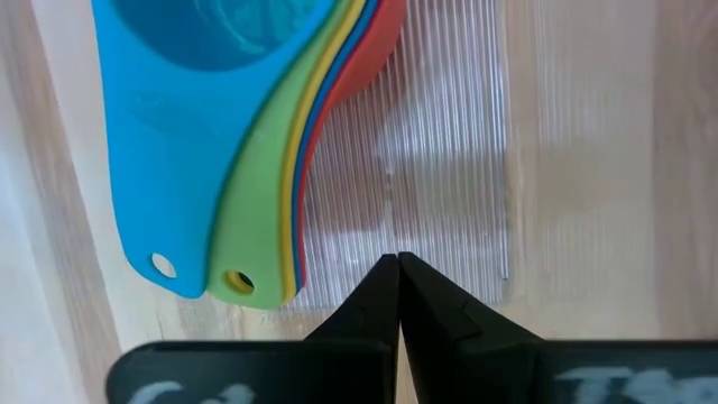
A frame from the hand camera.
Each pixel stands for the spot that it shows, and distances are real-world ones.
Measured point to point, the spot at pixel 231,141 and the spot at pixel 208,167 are 0.9 cm apart.
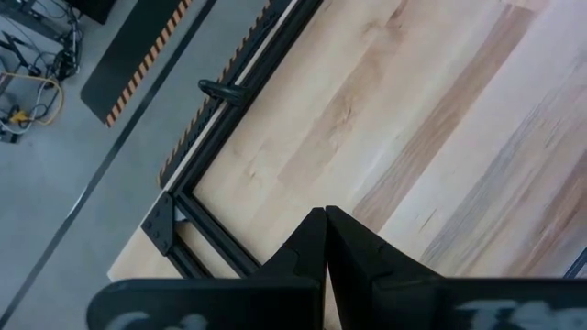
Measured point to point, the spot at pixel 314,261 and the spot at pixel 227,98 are 35.3 cm apart.
